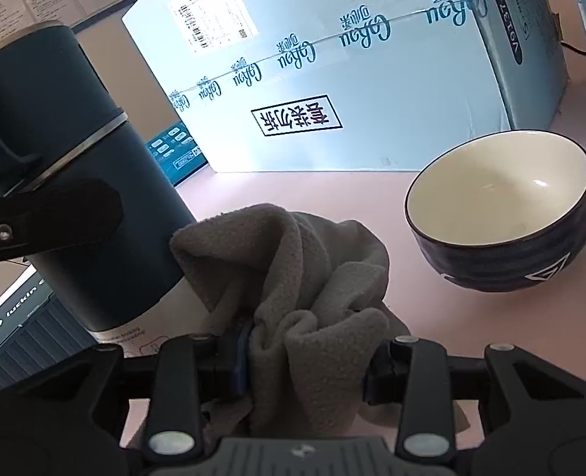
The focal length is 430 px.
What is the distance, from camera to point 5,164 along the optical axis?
4.18 inches

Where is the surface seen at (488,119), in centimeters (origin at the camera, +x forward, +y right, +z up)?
(27.7, 13.8, 8.2)

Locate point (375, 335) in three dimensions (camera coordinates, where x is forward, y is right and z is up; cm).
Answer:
(10.1, 2.0, -2.4)

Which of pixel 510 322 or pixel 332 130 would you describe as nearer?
pixel 510 322

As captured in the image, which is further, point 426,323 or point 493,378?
point 426,323

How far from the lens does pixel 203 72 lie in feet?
1.570

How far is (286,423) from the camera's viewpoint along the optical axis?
10.7 cm

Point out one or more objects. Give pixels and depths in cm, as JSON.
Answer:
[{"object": "bunched grey cloth", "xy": [300, 287], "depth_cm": 12.3}, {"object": "flask", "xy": [128, 190], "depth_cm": 13.3}]

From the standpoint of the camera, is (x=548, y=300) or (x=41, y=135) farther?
(x=548, y=300)

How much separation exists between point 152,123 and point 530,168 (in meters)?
1.915

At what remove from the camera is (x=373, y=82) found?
1.079 feet

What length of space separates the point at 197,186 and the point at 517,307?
20.17 inches

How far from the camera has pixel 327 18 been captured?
310mm

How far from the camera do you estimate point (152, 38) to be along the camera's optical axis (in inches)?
19.39

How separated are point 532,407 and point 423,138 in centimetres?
30.1

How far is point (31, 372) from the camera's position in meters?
0.280

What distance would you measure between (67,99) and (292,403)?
0.111 meters

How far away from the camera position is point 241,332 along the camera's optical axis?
0.106 m
